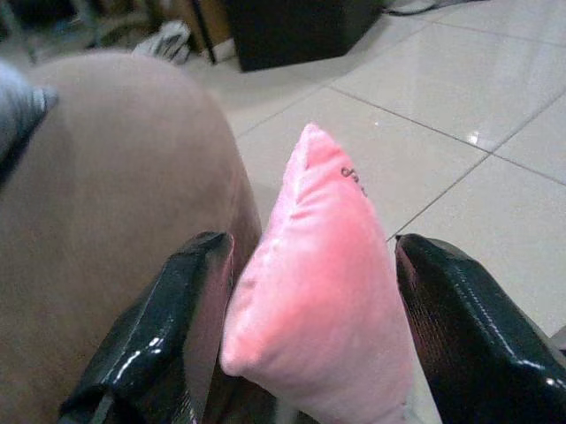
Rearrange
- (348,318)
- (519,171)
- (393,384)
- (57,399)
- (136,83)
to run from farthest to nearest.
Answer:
(519,171), (136,83), (393,384), (348,318), (57,399)

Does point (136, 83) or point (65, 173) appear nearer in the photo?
point (65, 173)

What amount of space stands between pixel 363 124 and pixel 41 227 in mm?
821

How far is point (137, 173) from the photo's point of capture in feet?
1.097

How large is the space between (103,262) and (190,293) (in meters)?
0.239

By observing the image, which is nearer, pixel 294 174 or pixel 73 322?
pixel 73 322

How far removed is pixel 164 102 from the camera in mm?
428

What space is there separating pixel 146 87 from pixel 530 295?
649mm

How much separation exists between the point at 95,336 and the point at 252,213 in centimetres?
18.6

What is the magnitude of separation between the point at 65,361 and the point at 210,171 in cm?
19.7

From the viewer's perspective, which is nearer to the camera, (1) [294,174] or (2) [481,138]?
(1) [294,174]

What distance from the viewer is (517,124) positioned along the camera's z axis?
84.5 cm

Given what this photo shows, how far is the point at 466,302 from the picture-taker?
0.066m

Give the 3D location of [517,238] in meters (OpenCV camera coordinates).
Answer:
(0.420, 0.046, 0.650)

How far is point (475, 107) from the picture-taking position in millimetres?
917

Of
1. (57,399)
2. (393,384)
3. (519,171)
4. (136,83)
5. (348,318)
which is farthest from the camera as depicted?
(519,171)

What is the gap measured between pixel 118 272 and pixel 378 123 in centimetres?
82.6

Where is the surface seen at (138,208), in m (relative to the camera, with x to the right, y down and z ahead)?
(-0.125, -0.003, 0.307)

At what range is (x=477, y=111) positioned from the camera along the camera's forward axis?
0.902 metres

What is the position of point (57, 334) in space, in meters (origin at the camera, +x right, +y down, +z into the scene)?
(-0.155, 0.083, 0.244)

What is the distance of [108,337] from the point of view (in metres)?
0.062

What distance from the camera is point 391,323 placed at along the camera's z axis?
1.113ft

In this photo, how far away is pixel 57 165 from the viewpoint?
0.346m
